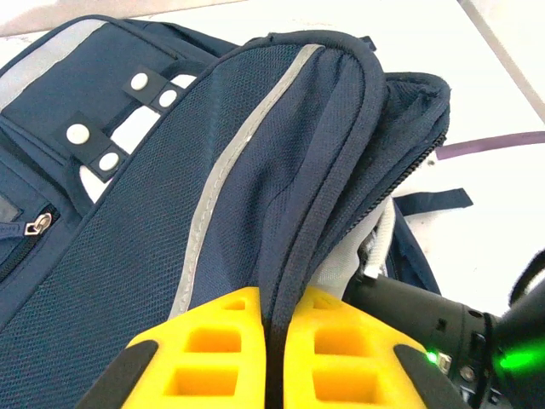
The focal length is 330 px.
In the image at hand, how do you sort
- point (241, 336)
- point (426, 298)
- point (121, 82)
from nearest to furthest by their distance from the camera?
point (241, 336), point (426, 298), point (121, 82)

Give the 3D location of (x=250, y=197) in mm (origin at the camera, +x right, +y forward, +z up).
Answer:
(-7, 120, 2)

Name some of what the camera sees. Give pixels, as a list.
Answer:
- backpack [128, 256]

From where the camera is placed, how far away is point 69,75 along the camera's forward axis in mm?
280

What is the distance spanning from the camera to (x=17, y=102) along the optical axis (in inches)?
10.45

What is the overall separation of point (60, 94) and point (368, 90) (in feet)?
0.919

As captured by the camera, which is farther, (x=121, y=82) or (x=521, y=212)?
(x=521, y=212)

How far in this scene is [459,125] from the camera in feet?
1.397

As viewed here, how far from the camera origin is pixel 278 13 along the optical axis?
43.5cm

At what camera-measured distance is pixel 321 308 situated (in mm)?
79

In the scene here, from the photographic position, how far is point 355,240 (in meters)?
0.131

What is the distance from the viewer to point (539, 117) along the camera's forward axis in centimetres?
46.0

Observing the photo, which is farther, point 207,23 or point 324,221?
point 207,23

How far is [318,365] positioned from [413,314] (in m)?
0.105

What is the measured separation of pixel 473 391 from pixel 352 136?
0.117m

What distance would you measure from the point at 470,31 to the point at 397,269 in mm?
418

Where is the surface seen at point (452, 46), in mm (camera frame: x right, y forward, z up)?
(261, 475, 225)

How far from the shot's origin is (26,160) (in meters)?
0.253
